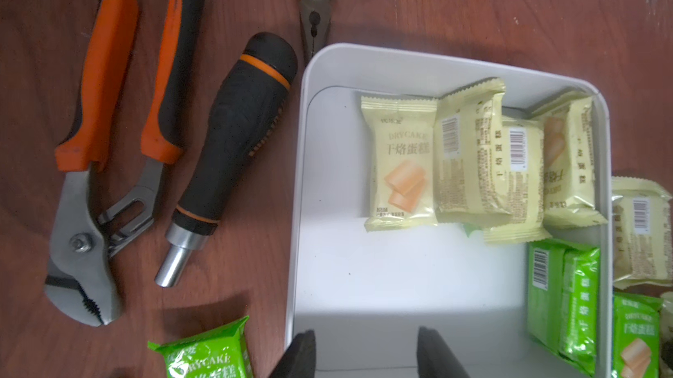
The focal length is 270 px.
Ranking the objects by how close they appear to the image's bottom edge, closest first, does the green packet near [207, 360] rank above the pale yellow packet near [400, 120]?

yes

Cutting the photo along a vertical line between the pale yellow packet near [400, 120] and the green packet near [207, 360], which half, left or right, would the pale yellow packet near [400, 120] end up in?

right

In image pixel coordinates, with x growing rightward, does the green packet near [207, 360] have a smaller x value than the pale yellow packet near [400, 120]?

yes

